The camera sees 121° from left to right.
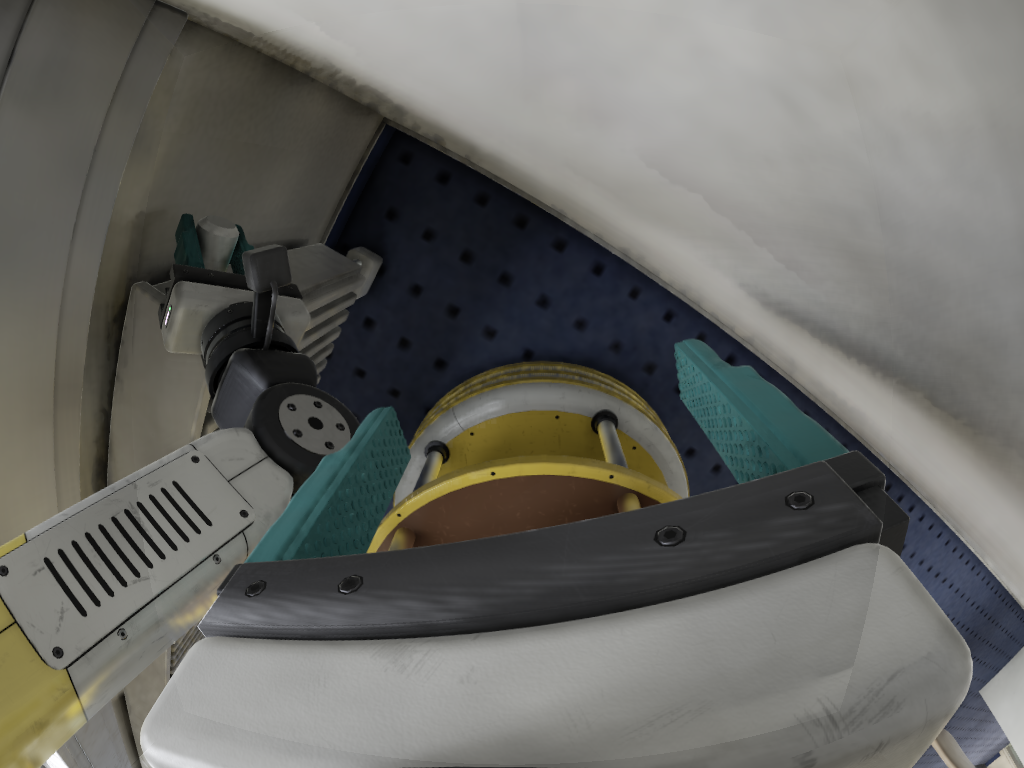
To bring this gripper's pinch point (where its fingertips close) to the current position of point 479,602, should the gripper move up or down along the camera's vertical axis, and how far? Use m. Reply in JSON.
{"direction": "down", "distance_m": 0.023}

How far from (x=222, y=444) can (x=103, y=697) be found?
0.433ft

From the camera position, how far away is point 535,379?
32.75 inches

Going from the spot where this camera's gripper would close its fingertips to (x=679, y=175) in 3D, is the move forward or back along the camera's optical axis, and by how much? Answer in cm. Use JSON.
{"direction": "back", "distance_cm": 10.8}

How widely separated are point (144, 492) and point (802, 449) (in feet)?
0.738

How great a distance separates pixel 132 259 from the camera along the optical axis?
366 mm

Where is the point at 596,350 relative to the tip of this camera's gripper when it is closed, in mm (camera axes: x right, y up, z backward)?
(164, 76, -796)

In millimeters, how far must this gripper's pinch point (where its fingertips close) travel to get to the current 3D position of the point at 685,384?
56

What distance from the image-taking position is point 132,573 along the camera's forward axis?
0.129 m

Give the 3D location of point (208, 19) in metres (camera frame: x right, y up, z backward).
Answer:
(-0.189, 0.226, -0.198)

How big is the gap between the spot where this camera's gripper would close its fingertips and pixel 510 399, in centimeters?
63.2

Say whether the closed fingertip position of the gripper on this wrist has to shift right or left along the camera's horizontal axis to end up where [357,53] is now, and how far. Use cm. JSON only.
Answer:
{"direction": "left", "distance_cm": 6.2}

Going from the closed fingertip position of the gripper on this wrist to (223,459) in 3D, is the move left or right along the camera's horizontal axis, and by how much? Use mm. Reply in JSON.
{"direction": "left", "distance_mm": 146}

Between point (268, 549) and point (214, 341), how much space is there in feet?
0.759

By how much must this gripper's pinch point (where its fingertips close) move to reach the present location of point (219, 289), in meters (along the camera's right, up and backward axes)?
(-0.217, 0.074, -0.111)

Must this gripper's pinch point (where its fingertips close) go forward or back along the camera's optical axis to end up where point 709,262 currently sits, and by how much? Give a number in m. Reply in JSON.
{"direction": "back", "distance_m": 0.019}

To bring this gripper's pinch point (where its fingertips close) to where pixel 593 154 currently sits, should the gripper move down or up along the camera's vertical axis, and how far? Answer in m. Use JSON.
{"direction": "up", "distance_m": 0.063}

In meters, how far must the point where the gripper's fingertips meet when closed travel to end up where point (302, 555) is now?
0.106

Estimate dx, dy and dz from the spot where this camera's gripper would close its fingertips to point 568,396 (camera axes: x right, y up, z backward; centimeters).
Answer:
(8.6, -1.4, -62.6)

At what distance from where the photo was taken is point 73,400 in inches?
10.90
